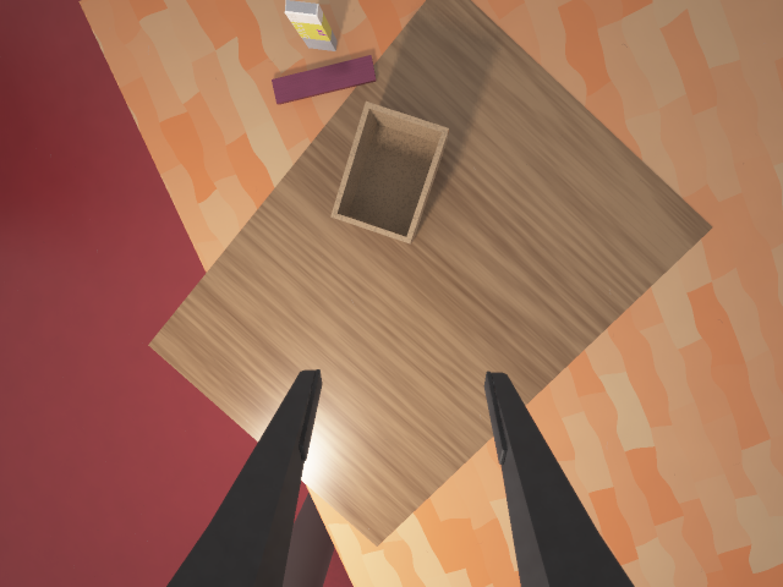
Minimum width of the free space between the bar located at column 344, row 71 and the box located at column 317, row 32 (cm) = 1.0
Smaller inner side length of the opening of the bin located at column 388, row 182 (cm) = 5.4
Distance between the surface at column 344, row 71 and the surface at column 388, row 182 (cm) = 9.3
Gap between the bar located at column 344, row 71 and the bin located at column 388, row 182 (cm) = 2.7
